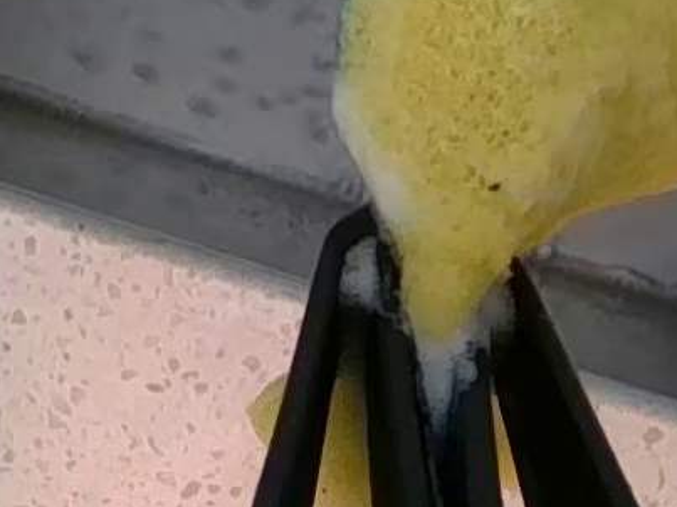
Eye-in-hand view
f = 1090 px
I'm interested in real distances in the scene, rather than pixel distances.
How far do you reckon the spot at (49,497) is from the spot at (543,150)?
0.222 metres
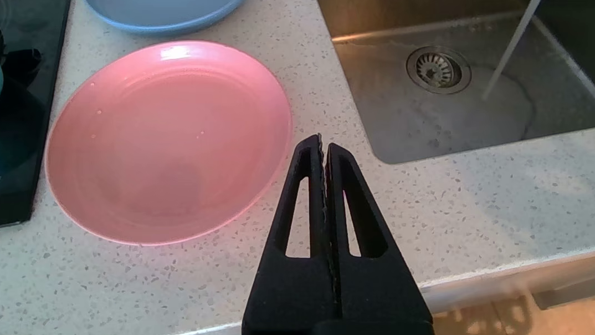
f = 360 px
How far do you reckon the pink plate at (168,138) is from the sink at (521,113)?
0.594 metres
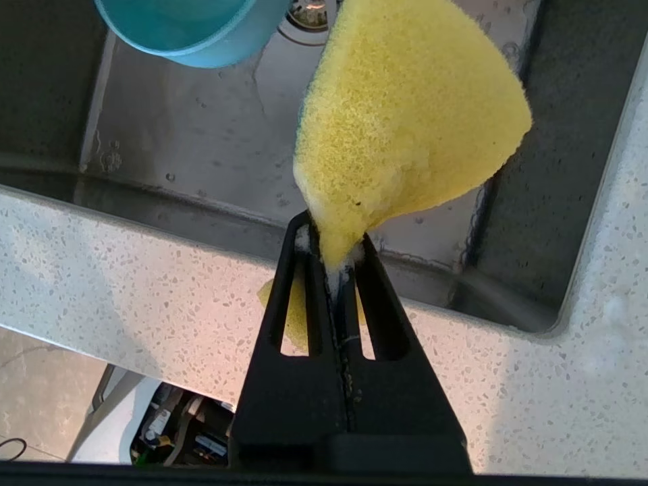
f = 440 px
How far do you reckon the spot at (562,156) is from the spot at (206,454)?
0.944 metres
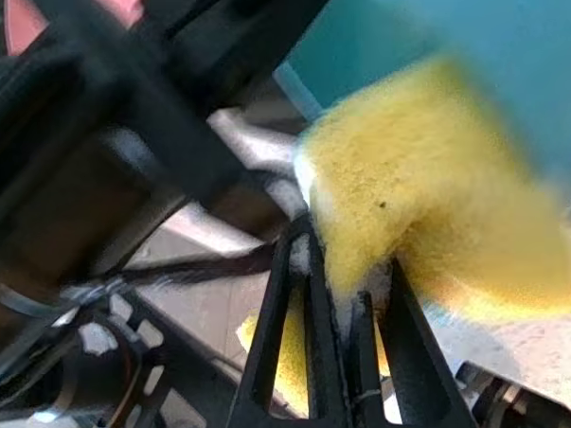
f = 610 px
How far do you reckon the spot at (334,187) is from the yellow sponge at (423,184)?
0.014 metres
